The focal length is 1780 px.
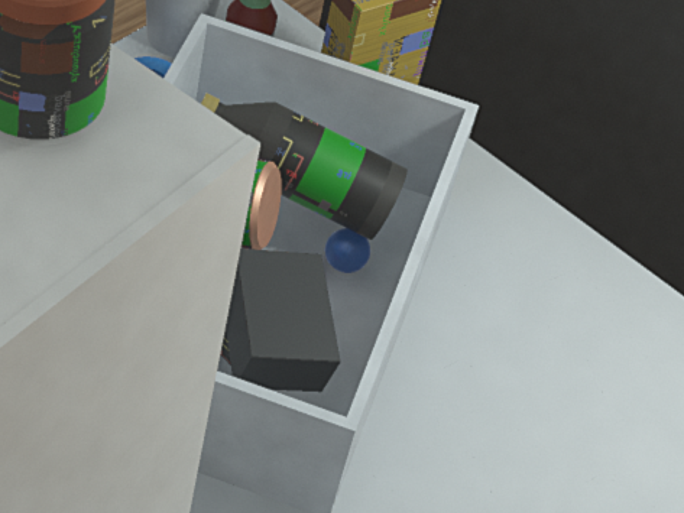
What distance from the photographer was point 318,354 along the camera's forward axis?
4.460 ft

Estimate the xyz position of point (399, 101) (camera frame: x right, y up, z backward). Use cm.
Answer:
(5.1, 13.7, -157.7)

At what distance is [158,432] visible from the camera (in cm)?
105.3

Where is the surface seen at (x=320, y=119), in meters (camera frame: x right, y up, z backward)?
(-0.020, 0.125, -1.619)

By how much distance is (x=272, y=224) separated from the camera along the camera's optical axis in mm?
1462

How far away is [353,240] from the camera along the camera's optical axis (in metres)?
1.54

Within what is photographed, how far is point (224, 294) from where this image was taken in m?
1.01

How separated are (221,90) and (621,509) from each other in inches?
20.46

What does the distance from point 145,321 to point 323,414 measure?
1.300 ft

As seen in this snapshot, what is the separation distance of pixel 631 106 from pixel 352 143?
38.9cm

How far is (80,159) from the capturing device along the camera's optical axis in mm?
901

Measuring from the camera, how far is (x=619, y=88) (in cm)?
178.7

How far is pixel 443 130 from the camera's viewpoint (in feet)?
5.20

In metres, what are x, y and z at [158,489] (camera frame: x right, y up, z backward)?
(-0.115, -0.145, -1.112)

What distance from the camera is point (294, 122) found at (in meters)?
1.51

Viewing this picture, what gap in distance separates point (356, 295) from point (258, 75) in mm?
222
